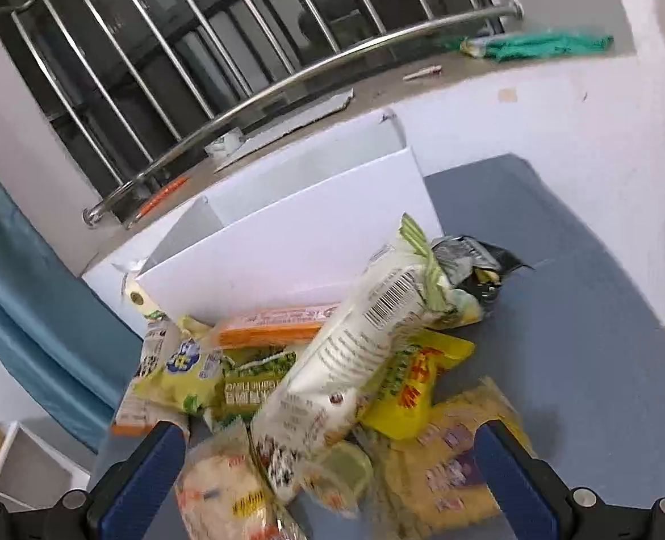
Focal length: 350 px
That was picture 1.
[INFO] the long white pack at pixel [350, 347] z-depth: 17.3 cm
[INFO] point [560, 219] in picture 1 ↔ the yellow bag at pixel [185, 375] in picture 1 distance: 36.9 cm
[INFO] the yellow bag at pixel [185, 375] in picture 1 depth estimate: 26.0 cm
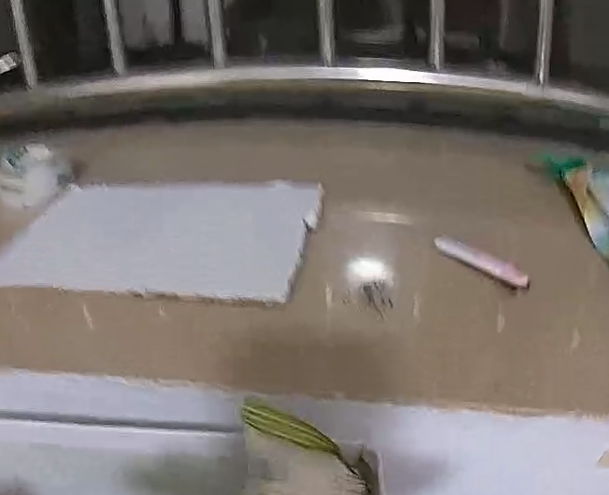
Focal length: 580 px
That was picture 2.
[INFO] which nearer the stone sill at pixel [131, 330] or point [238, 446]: point [238, 446]
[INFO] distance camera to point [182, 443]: 28.5 cm
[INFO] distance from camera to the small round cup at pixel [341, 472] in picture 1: 16.4 cm
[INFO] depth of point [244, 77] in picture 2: 66.0 cm
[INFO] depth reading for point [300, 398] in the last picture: 31.3 cm
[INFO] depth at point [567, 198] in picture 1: 46.9 cm
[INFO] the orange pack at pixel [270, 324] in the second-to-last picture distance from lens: 27.2 cm
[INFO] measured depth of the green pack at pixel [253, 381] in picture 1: 24.2 cm
